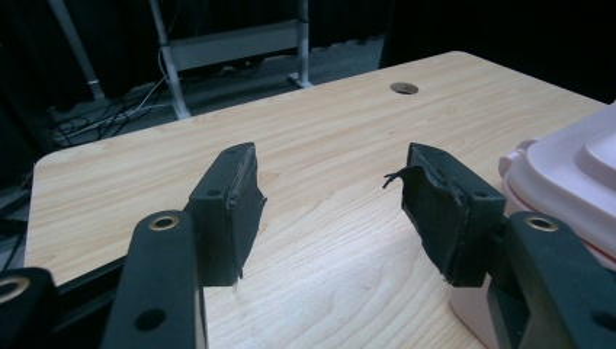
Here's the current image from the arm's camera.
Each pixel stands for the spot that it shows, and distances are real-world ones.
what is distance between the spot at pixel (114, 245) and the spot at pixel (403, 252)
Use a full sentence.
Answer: The distance separating the spot at pixel (114, 245) and the spot at pixel (403, 252) is roughly 27.2 centimetres.
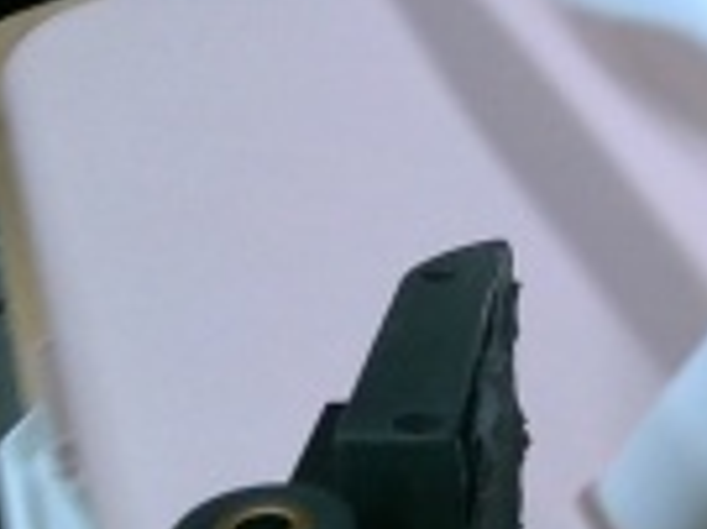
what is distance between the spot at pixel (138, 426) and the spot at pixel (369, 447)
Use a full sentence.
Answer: The distance separating the spot at pixel (138, 426) and the spot at pixel (369, 447) is roughly 16.2 centimetres.
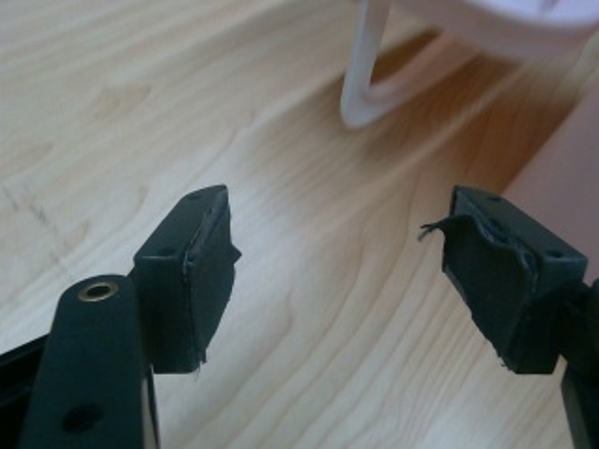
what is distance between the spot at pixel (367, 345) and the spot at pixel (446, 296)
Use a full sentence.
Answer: The distance separating the spot at pixel (367, 345) and the spot at pixel (446, 296) is roughly 4.8 centimetres.
